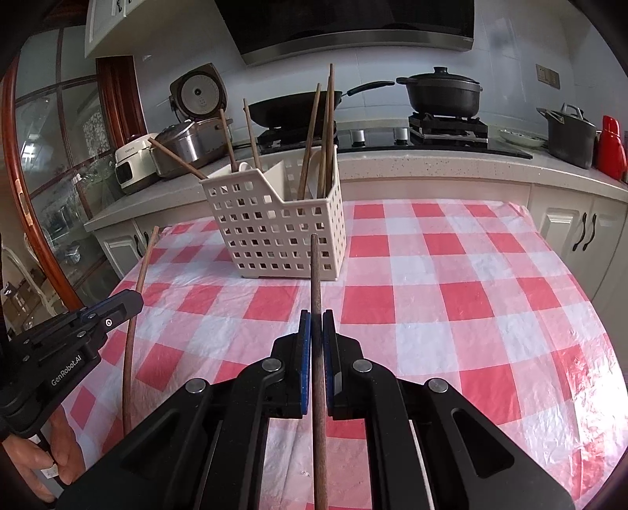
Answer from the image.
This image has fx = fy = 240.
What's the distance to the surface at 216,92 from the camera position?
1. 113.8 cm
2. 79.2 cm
2. 79.2 cm
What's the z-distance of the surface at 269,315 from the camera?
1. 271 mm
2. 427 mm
1. 271 mm
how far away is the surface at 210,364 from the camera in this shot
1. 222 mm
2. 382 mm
1. 222 mm
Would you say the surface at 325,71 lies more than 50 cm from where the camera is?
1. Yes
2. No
1. Yes
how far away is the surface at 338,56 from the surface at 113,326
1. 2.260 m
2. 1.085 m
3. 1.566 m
2. 1.085 m
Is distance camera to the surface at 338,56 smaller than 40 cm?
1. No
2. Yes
1. No
